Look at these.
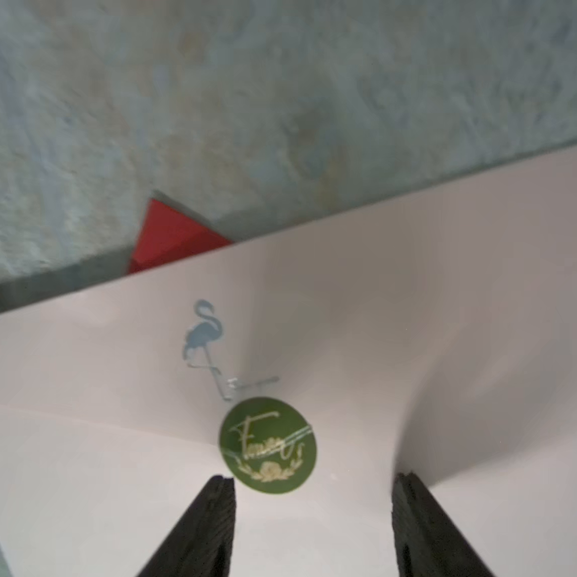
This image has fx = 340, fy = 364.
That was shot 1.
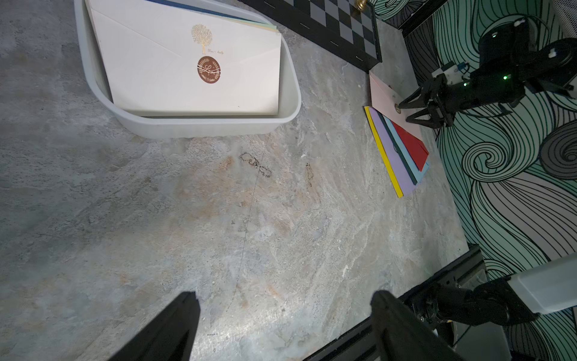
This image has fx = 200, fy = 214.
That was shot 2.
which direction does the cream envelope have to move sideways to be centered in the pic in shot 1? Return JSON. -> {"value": "left"}
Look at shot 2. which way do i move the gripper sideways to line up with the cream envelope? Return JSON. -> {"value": "left"}
